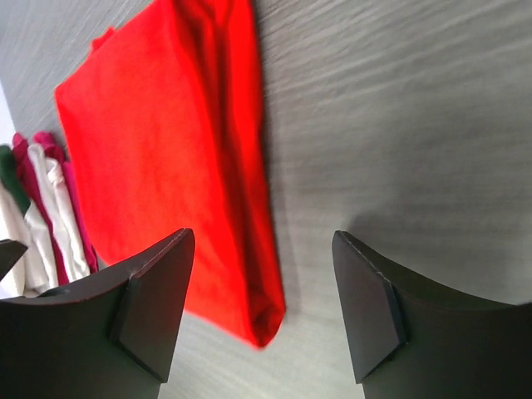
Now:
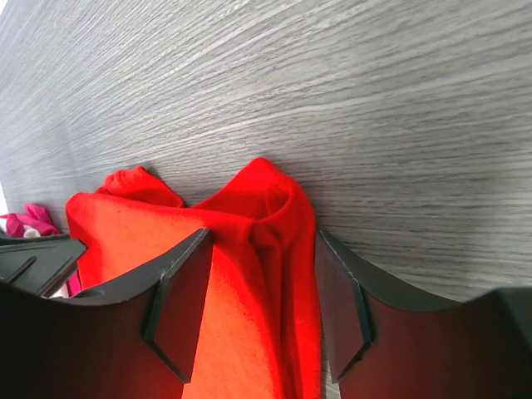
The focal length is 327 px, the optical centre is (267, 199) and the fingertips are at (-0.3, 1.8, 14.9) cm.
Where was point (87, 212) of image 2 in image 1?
[71, 89]
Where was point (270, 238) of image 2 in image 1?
[202, 13]
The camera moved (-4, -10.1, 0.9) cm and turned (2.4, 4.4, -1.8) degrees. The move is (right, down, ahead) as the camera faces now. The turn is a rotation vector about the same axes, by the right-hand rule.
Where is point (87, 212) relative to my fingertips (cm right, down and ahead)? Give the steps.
In image 1: (71, 89)
Lens distortion: small
With the camera's turn undone = (71, 89) rotated by (-2.4, -4.4, 1.8) degrees = (42, 92)
Parallax in y = 92 − 212 = -120 px
Pixels from centre = 92 − 199 = -107 px
Depth = (focal length × move down − pixels from centre × move ahead) ÷ parallax = (327 × (-10.1) − (-107) × 0.9) ÷ (-120) = (-3302.7 − (-96.3)) ÷ (-120) = -3206.4 ÷ (-120) = 26.7 cm
Right of the camera = (x − centre x) × depth ÷ focal length = (87 − 267) × 26.7 ÷ 327 = -14.7 cm
Down from the camera = (y − centre y) × depth ÷ focal length = (212 − 199) × 26.7 ÷ 327 = 1.1 cm
Offset = (right, down, depth) − fingertips = (-14.7, 1.1, 26.7) − (-0.3, 1.8, 14.9) = (-14.4, -0.7, 11.8) cm
Between the fingers? no
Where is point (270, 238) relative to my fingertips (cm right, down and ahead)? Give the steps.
In image 1: (202, 13)
Lens distortion: small
With the camera's turn undone = (202, 13) rotated by (-2.4, -4.4, 1.8) degrees = (183, 25)
Parallax in y = 25 − 238 = -213 px
Pixels from centre = 25 − 199 = -174 px
Depth = (focal length × move down − pixels from centre × move ahead) ÷ parallax = (327 × (-10.1) − (-174) × 0.9) ÷ (-213) = (-3302.7 − (-156.6)) ÷ (-213) = -3146.1 ÷ (-213) = 14.8 cm
Right of the camera = (x − centre x) × depth ÷ focal length = (270 − 267) × 14.8 ÷ 327 = 0.1 cm
Down from the camera = (y − centre y) × depth ÷ focal length = (238 − 199) × 14.8 ÷ 327 = 1.8 cm
Offset = (right, down, depth) − fingertips = (0.1, 1.8, 14.8) − (-0.3, 1.8, 14.9) = (0.4, 0.0, -0.1) cm
Between the fingers? yes
